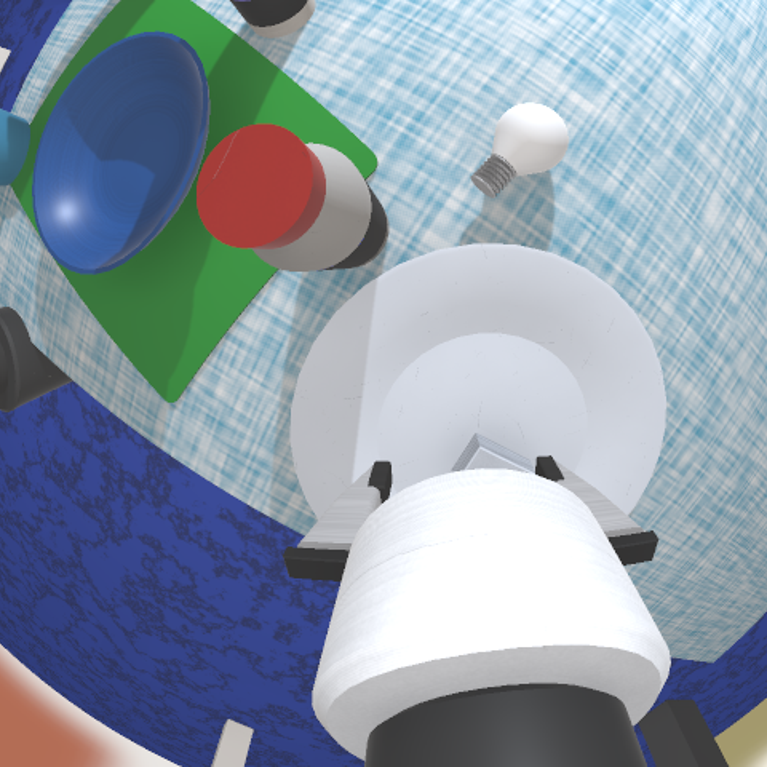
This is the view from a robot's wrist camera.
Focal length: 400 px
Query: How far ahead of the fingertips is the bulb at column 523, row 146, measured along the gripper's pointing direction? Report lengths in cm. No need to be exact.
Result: about 3 cm
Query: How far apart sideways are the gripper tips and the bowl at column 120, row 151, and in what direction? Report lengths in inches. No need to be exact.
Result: left by 9 in
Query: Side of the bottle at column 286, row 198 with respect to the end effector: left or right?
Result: left
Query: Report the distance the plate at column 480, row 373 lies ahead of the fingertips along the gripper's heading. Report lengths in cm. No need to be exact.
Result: about 6 cm
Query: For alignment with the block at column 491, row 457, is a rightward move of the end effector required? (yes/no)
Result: yes
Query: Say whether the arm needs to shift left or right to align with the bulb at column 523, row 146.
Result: right
